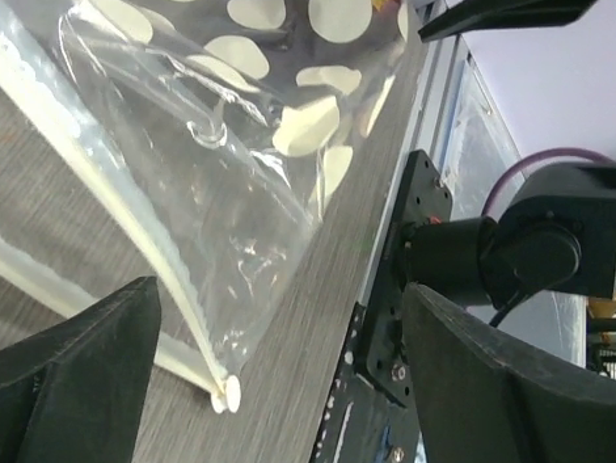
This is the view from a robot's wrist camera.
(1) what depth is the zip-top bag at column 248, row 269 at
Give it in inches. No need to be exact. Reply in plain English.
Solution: The zip-top bag at column 248, row 269 sits 10 in from the camera.
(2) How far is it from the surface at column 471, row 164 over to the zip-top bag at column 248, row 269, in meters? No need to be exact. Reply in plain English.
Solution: The estimated distance from the zip-top bag at column 248, row 269 to the surface at column 471, row 164 is 0.35 m.
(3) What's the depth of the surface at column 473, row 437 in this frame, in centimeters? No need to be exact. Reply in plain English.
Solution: Looking through the camera, the surface at column 473, row 437 is about 9 cm away.
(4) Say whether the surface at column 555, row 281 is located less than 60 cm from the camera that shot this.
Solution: yes
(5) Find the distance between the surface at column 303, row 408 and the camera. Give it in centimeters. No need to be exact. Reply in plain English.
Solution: Seen from the camera, the surface at column 303, row 408 lies at a depth of 29 cm.
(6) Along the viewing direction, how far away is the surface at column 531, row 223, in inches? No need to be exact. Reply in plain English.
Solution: The camera is separated from the surface at column 531, row 223 by 12 in.
